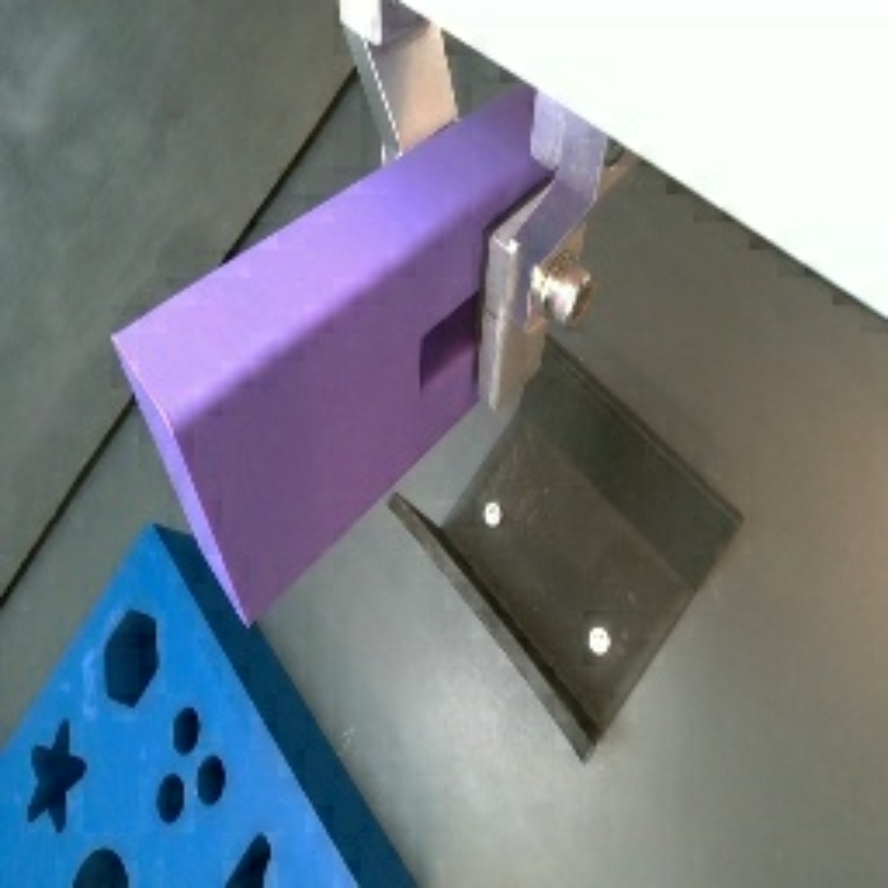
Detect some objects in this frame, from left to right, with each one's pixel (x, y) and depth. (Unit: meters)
- blue shape sorting board: [168, 744], 0.298 m
- black metal bracket: [584, 539], 0.292 m

